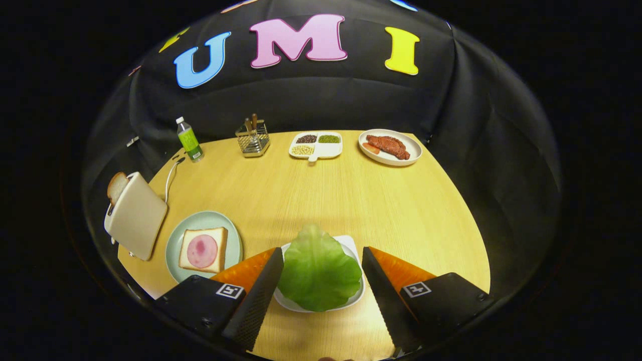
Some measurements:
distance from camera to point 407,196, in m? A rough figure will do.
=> 0.32 m
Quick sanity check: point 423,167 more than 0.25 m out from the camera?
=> yes
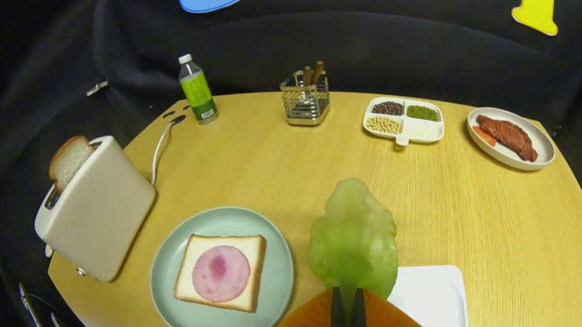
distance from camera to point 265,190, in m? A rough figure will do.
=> 0.39 m
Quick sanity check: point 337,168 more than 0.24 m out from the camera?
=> yes
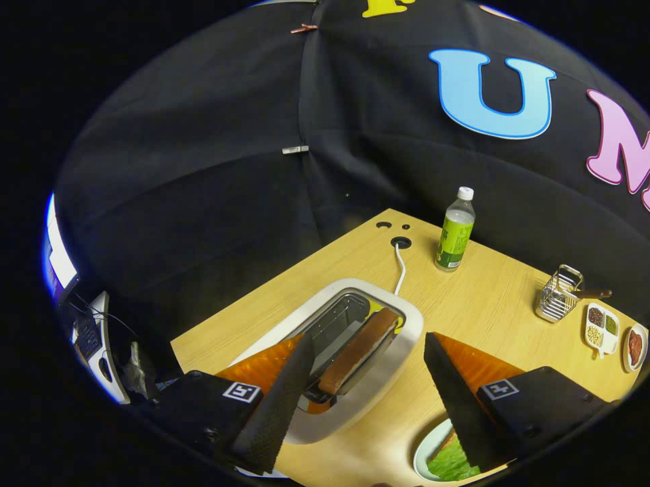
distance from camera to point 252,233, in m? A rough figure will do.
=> 0.76 m
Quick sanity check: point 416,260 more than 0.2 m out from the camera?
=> yes
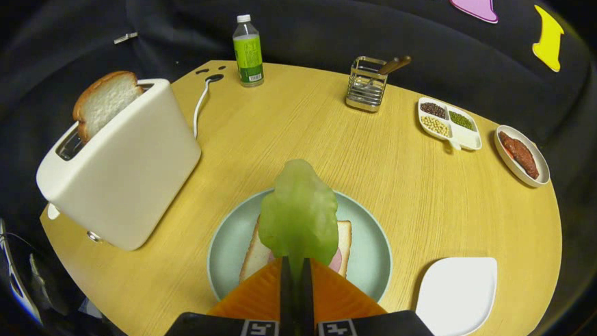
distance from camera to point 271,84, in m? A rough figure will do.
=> 0.54 m
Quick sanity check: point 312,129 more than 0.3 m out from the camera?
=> yes
